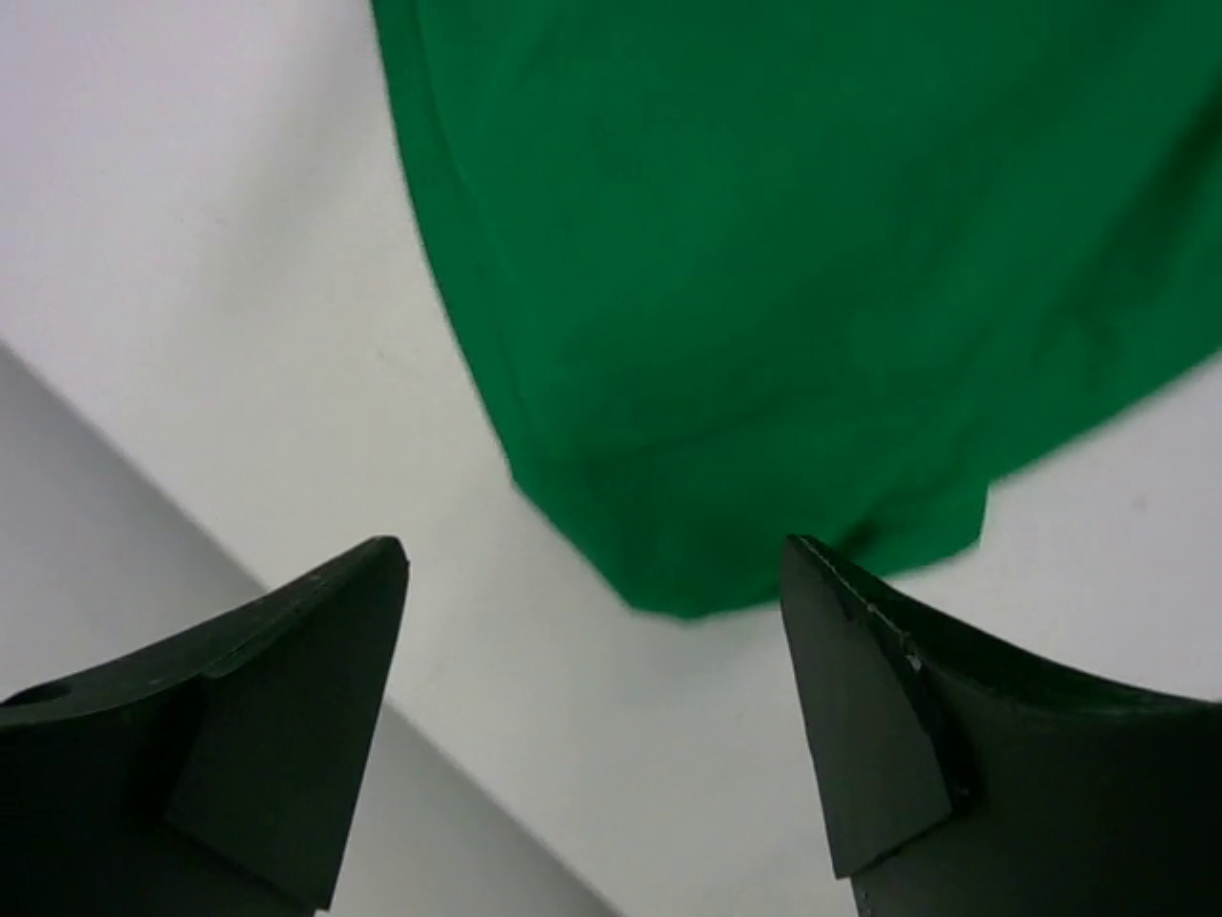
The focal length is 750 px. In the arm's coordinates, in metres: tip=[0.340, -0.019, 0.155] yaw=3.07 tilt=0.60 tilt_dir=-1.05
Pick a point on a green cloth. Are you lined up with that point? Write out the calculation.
Green cloth: at (791, 266)
Where the gripper would land if lowered straight down: (734, 361)
Gap right in the image ~ 0.017 m
Gap up in the image ~ 0.034 m
Image right, in the arm's axes = (cos(yaw), sin(yaw)) = (cos(3.07), sin(3.07)) = (-0.997, 0.072)
Image up, in the arm's axes = (-sin(yaw), cos(yaw)) = (-0.072, -0.997)
Move = gap right * image right + gap up * image up = 0.017 * (-0.997, 0.072) + 0.034 * (-0.072, -0.997) = (-0.019, -0.033) m
Target = tip + move = (0.340, -0.019) + (-0.019, -0.033) = (0.321, -0.052) m
Length of the move = sqrt((-0.019)**2 + (-0.033)**2) = 0.038 m
Lined up (within 0.02 m)? 0.038 >= 0.02, so no
